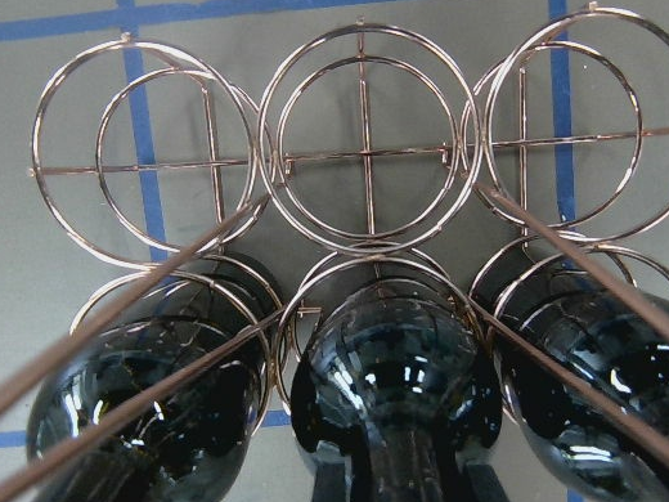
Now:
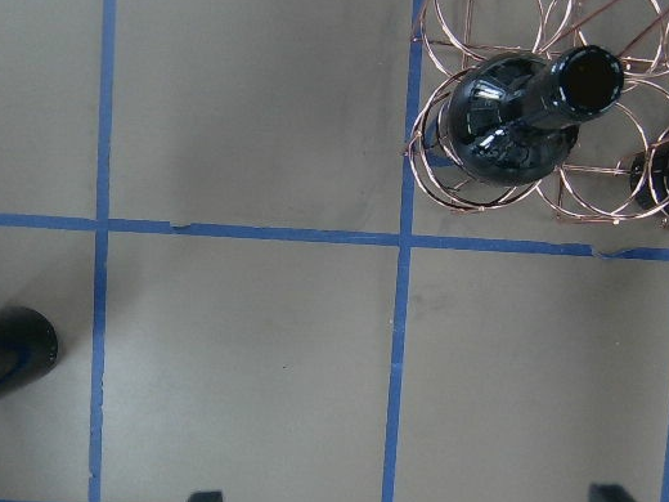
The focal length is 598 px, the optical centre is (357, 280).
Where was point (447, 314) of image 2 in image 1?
out of view
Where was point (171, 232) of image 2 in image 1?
out of view
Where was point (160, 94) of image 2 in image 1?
out of view
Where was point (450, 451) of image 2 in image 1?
out of view
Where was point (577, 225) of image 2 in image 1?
hidden
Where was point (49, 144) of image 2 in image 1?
out of view
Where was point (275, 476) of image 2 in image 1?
out of view
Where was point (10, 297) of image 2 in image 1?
out of view
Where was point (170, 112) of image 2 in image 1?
out of view
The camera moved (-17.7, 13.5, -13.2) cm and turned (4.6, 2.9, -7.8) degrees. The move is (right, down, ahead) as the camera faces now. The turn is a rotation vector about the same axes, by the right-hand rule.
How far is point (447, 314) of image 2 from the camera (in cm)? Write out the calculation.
Match in image 1: out of view, so can't triangulate
Depth by eye ≈ 49.3 cm
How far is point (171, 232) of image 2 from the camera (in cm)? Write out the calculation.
Match in image 1: out of view, so can't triangulate
Depth by eye ≈ 48.4 cm
